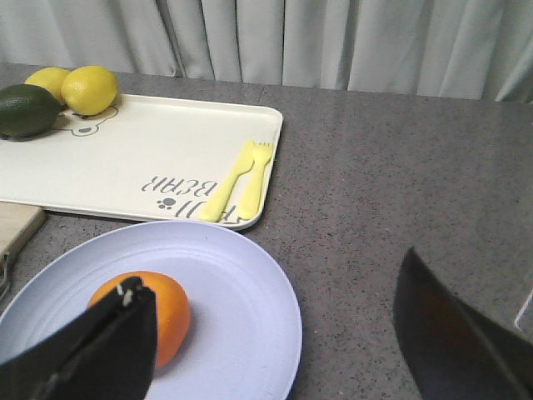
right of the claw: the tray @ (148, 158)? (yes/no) No
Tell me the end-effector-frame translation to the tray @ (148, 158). Left: 0.152 m, down: 0.075 m, forward: 0.404 m
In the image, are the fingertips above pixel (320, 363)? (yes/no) Yes
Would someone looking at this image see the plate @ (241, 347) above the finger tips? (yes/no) No
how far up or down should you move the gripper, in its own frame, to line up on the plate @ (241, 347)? Down: 0.157 m
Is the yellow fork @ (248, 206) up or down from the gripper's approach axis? Down
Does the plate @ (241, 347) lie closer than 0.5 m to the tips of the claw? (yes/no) Yes
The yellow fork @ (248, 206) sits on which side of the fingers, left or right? Left
